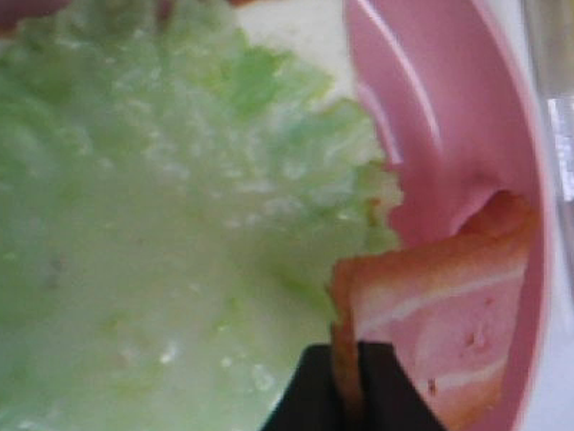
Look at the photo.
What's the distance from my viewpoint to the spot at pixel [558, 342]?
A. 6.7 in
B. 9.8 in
B.
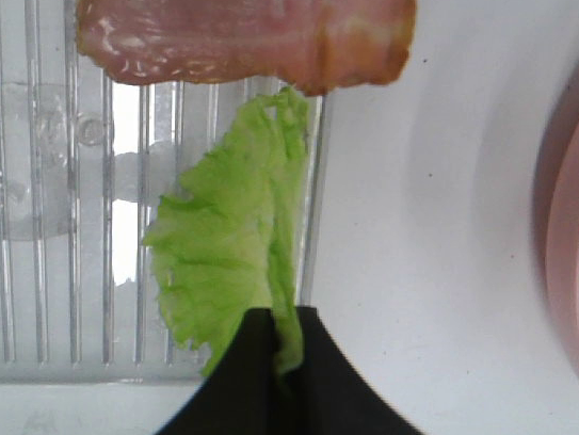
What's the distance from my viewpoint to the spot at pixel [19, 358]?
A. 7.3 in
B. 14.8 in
A.
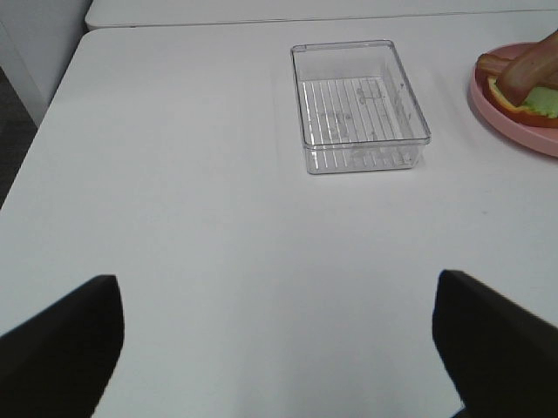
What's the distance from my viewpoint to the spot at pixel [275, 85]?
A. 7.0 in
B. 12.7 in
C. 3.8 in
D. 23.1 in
D.
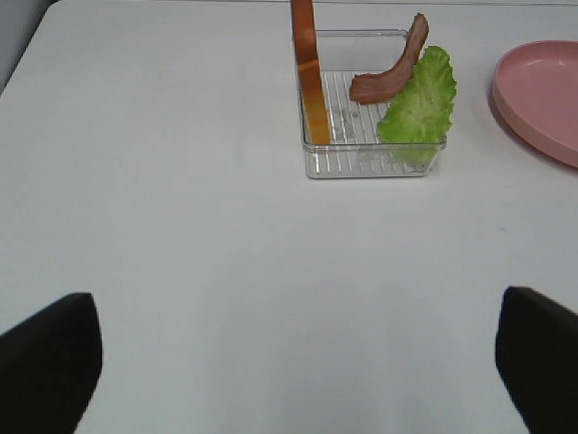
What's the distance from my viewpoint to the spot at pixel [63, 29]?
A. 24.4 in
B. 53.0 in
A.
